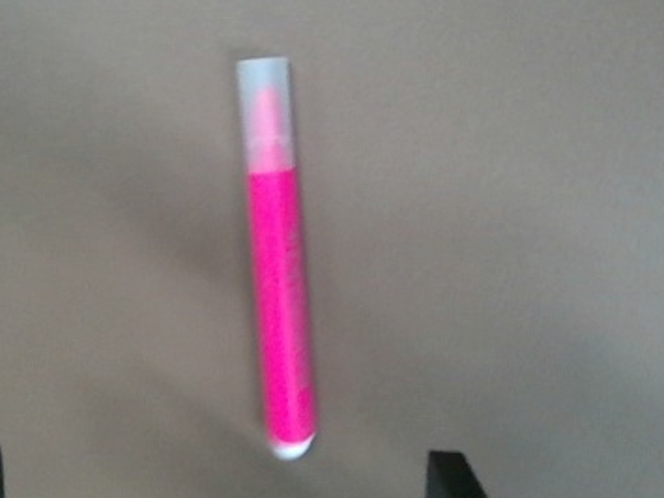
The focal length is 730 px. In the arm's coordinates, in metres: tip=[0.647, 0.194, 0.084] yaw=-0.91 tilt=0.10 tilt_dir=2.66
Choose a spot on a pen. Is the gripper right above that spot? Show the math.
Pen: at (281, 278)
Where the gripper would land: (257, 348)
Offset right in the image: about 0.008 m
Offset up in the image: about 0.025 m
Image right, in the arm's axes = (cos(yaw), sin(yaw)) = (cos(-0.91), sin(-0.91)) = (0.614, -0.790)
Image up, in the arm's axes = (-sin(yaw), cos(yaw)) = (0.790, 0.614)
Move = offset right * image right + offset up * image up = 0.008 * (0.614, -0.790) + 0.025 * (0.790, 0.614) = (0.025, 0.009) m
Target = tip + move = (0.647, 0.194) + (0.025, 0.009) = (0.672, 0.203) m
Distance to move = sqrt(0.025^2 + 0.009^2) = 0.027 m
Lined up (within 0.02 m)? 0.027 >= 0.02, so no
